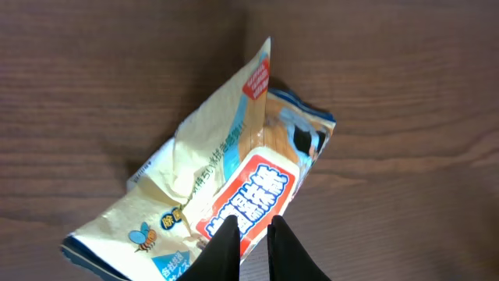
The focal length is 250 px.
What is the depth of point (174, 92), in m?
0.22
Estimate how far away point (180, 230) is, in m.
0.18
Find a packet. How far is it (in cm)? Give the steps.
Pixel: (228, 168)
Edges: (164, 144), (259, 239)
Size in the image = sqrt((259 - 164)**2 + (239 - 144)**2) = 134 px
Physical size ~ 10.3 cm
Distance from the camera = focal length * physical size / size in the image = 250 * 10.3 / 134 = 19.2 cm
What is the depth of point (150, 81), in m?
0.22
